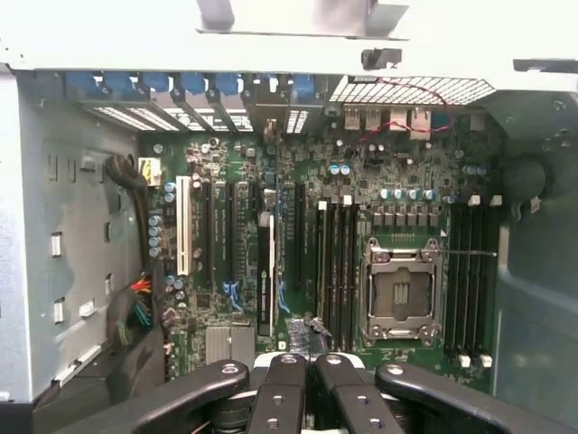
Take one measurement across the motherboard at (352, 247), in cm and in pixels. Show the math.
Real span ≈ 31.2 cm
Edges: (149, 240), (491, 253)
Span in the image = √((491 − 149)² + (253 − 240)²) = 342 px
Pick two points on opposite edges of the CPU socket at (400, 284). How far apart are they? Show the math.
Real span ≈ 8.4 cm
Edges: (400, 338), (401, 248)
Span in the image = √((401 − 400)² + (338 − 248)²) = 90 px
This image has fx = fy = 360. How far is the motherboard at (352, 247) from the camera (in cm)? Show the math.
Depth = focal length × real span ÷ span in the image = 360 × 31.2 ÷ 342 = 32.8 cm
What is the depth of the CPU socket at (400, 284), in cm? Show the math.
Depth = focal length × real span ÷ span in the image = 360 × 8.4 ÷ 90 = 33.6 cm
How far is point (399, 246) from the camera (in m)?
0.33
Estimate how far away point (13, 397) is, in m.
0.18
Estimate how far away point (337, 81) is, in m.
0.22
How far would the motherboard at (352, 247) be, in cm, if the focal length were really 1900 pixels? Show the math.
Depth = focal length × real span ÷ span in the image = 1900 × 31.2 ÷ 342 = 173.3 cm
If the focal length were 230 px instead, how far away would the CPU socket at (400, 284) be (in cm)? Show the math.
Depth = focal length × real span ÷ span in the image = 230 × 8.4 ÷ 90 = 21.5 cm
